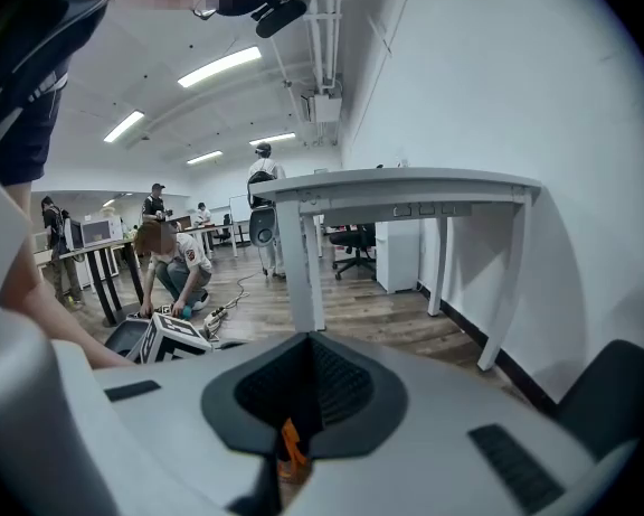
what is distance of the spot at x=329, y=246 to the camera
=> ~3.62 metres.
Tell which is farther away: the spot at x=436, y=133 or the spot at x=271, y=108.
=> The spot at x=271, y=108.
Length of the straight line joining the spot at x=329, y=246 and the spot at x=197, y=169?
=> ~5.21 metres.
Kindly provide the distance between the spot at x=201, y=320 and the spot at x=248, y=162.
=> ~5.10 metres.
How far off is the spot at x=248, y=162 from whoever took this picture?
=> ~4.55 metres.
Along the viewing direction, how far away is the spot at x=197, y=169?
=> ~4.41 metres.
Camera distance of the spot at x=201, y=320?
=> ~1.11 metres.
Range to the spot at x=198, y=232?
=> ~2.21 metres.
